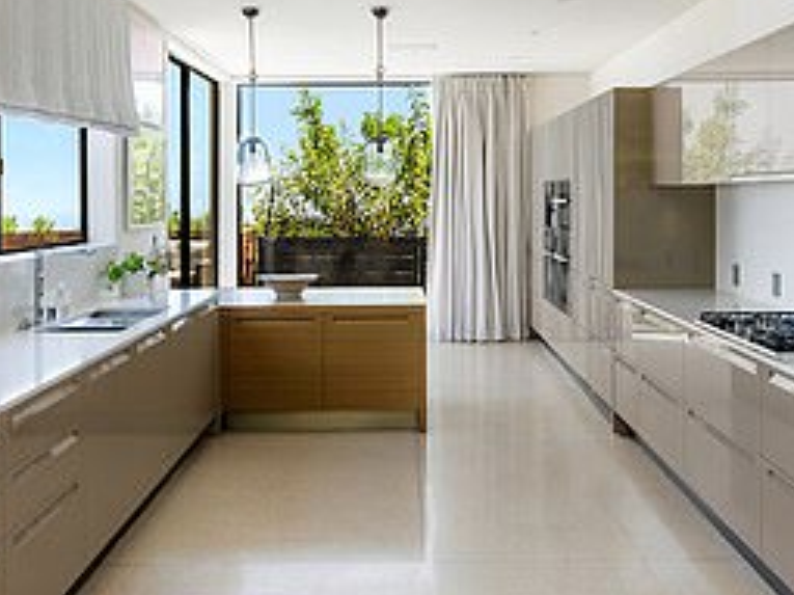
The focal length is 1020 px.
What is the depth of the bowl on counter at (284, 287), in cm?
636.7
